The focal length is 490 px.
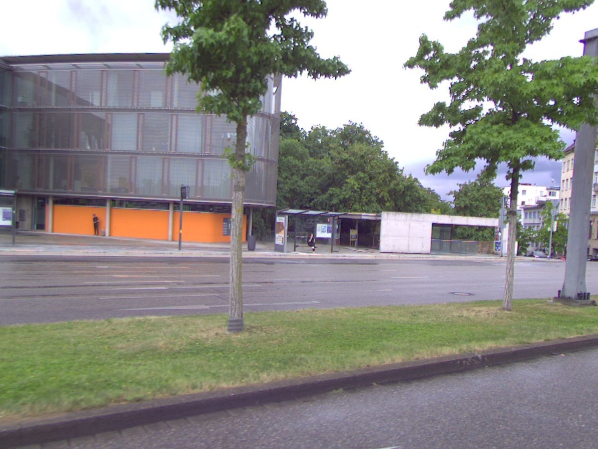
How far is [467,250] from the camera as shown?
136 feet

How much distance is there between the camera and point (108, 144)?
38190mm

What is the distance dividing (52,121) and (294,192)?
2264cm

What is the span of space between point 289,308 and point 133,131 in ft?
105

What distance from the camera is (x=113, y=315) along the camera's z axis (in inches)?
316

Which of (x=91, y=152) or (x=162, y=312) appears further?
(x=91, y=152)

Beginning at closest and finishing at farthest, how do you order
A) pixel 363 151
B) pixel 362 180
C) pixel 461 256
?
1. pixel 461 256
2. pixel 363 151
3. pixel 362 180

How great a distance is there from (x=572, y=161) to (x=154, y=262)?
53.4 ft

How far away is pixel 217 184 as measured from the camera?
122ft

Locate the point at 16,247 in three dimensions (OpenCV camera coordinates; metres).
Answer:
(-13.11, 1.03, 22.46)

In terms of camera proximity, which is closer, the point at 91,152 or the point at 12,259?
the point at 12,259

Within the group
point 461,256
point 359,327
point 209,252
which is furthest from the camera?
point 461,256

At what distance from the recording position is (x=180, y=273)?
17.5m

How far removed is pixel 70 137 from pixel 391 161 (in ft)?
90.6

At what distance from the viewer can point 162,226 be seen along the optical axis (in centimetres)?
3911

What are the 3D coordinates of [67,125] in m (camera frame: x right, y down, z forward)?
(-18.26, -7.51, 38.50)

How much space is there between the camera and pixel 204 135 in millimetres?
37513

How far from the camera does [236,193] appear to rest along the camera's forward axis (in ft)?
22.4

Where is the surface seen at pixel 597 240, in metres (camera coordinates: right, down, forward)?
(44.67, 2.31, 75.22)

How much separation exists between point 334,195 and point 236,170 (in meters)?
40.3

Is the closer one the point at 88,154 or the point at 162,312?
the point at 162,312

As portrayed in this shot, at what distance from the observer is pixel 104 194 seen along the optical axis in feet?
127

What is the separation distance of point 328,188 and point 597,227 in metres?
51.1
